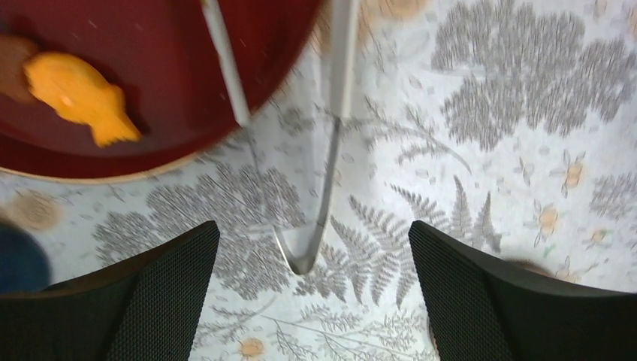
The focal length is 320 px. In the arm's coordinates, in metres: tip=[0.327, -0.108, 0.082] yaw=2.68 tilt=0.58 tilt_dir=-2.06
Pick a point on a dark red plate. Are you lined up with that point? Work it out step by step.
Dark red plate: pixel (142, 39)
Where the gripper would land: (314, 181)
Error right in the picture: about -0.100 m
Error up in the picture: about 0.087 m
Picture right, in the arm's axes = (cos(yaw), sin(yaw)) = (cos(2.68), sin(2.68)) = (-0.895, 0.445)
Picture up, in the arm's axes = (-sin(yaw), cos(yaw)) = (-0.445, -0.895)
Move = error right * picture right + error up * picture up = -0.100 * (-0.895, 0.445) + 0.087 * (-0.445, -0.895) = (0.051, -0.122) m
Goal = tip + move = (0.327, -0.108) + (0.051, -0.122) = (0.378, -0.230) m
Length of the move = sqrt(0.051^2 + (-0.122)^2) = 0.132 m
Lined up (within 0.02 m)? 0.132 >= 0.02, so no
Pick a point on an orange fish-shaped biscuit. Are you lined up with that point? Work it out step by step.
Orange fish-shaped biscuit: pixel (69, 86)
Where the gripper would land: (314, 181)
Error right in the picture: about -0.135 m
Error up in the picture: about 0.061 m
Picture right, in the arm's axes = (cos(yaw), sin(yaw)) = (cos(2.68), sin(2.68)) = (-0.895, 0.445)
Picture up, in the arm's axes = (-sin(yaw), cos(yaw)) = (-0.445, -0.895)
Move = error right * picture right + error up * picture up = -0.135 * (-0.895, 0.445) + 0.061 * (-0.445, -0.895) = (0.094, -0.115) m
Goal = tip + move = (0.327, -0.108) + (0.094, -0.115) = (0.421, -0.223) m
Length of the move = sqrt(0.094^2 + (-0.115)^2) = 0.149 m
Lined up (within 0.02 m)? 0.149 >= 0.02, so no
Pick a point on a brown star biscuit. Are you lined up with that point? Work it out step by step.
Brown star biscuit: pixel (19, 49)
Where the gripper would land: (314, 181)
Error right in the picture: about -0.159 m
Error up in the picture: about 0.080 m
Picture right, in the arm's axes = (cos(yaw), sin(yaw)) = (cos(2.68), sin(2.68)) = (-0.895, 0.445)
Picture up, in the arm's axes = (-sin(yaw), cos(yaw)) = (-0.445, -0.895)
Move = error right * picture right + error up * picture up = -0.159 * (-0.895, 0.445) + 0.080 * (-0.445, -0.895) = (0.107, -0.142) m
Goal = tip + move = (0.327, -0.108) + (0.107, -0.142) = (0.434, -0.250) m
Length of the move = sqrt(0.107^2 + (-0.142)^2) = 0.178 m
Lined up (within 0.02 m)? 0.178 >= 0.02, so no
